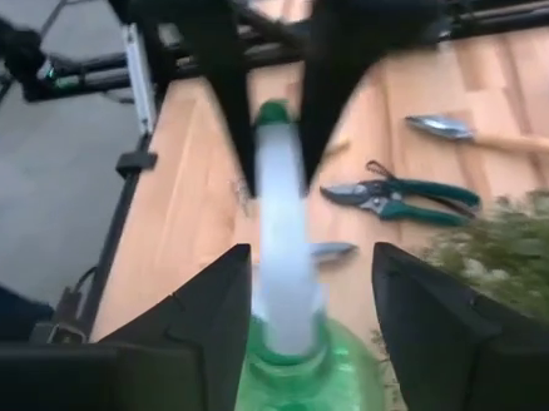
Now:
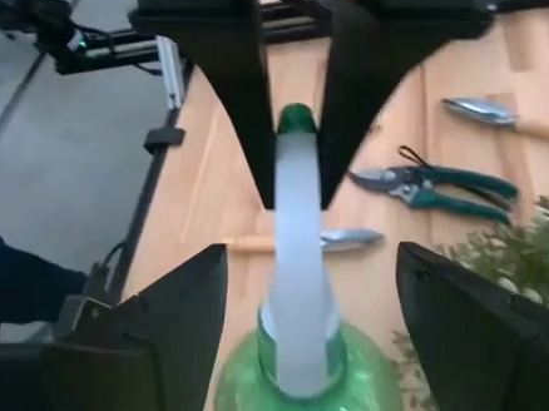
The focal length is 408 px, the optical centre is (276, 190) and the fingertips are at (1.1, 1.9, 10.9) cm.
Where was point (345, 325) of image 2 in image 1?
[329, 318]
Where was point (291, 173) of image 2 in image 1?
[273, 160]
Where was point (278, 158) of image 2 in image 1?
[259, 148]
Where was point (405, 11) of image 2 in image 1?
[371, 3]
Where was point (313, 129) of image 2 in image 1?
[293, 119]
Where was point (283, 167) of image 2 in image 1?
[265, 155]
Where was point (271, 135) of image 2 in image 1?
[250, 129]
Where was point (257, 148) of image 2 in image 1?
[240, 138]
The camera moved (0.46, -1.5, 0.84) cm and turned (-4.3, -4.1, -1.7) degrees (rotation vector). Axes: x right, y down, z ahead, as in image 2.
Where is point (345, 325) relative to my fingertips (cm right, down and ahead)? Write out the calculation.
In image 1: (329, 318)
Lens distortion: small
Corrected for the turn = (329, 318) rotated by (4.3, 4.1, 1.7) degrees = (354, 288)
Disparity in y = 288 - 325 = -37 px
Pixels from centre = 288 - 190 = 98 px
Depth = (focal length · move down - pixels from centre · move ahead) / disparity = (408 · (-1.5) - 98 · 0.84) / (-37) = (-612 - 82.32) / (-37) = -694.32 / (-37) = 18.8 cm
Right of the camera = (x - centre x) · depth / focal length = (345 - 276) · 18.8 / 408 = 3.2 cm
Down from the camera = (y - centre y) · depth / focal length = (325 - 190) · 18.8 / 408 = 6.2 cm
From the fingertips = (right, down, depth) - fingertips = (3.2, 6.2, 18.8) - (1.1, 1.9, 10.9) = (2.1, 4.3, 7.9) cm
Would closing now pinch that exact spot? no
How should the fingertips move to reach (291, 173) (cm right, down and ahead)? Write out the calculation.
In image 1: (273, 160)
Lens distortion: small
Corrected for the turn = (273, 160) rotated by (4.3, 4.1, 1.7) degrees = (304, 129)
Disparity in y = 129 - 173 = -44 px
Pixels from centre = 129 - 190 = -61 px
Depth = (focal length · move down - pixels from centre · move ahead) / disparity = (408 · (-1.5) - (-61) · 0.84) / (-44) = (-612 - (-51.24)) / (-44) = -560.76 / (-44) = 12.7 cm
Right of the camera = (x - centre x) · depth / focal length = (291 - 276) · 12.7 / 408 = 0.5 cm
Down from the camera = (y - centre y) · depth / focal length = (173 - 190) · 12.7 / 408 = -0.5 cm
From the fingertips = (right, down, depth) - fingertips = (0.5, -0.5, 12.7) - (1.1, 1.9, 10.9) = (-0.6, -2.4, 1.8) cm
Would closing now pinch that exact spot? no
